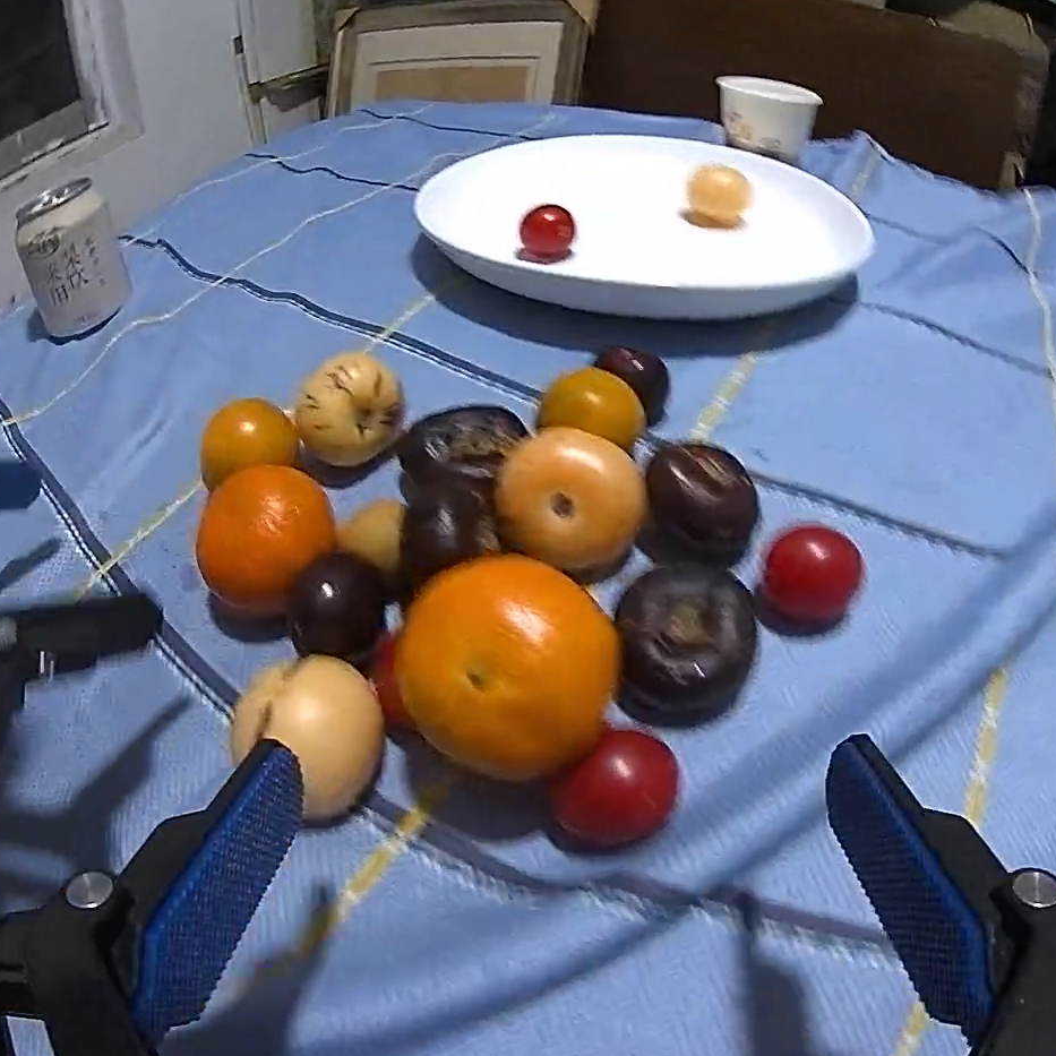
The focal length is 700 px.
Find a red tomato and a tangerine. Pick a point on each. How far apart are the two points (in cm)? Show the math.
Red tomato: pixel (616, 796), depth ≈ 14.7 cm
Tangerine: pixel (508, 652), depth ≈ 13.3 cm
Difference across the image ≈ 4.1 cm
Depth difference = 14.7 - 13.3 = 1.4 cm
Distance = √(difference across the image² + depth difference²) = √(4.1² + 1.4²) = 4.3 cm
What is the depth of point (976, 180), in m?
0.99
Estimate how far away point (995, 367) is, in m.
0.31
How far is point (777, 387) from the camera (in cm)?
28.8
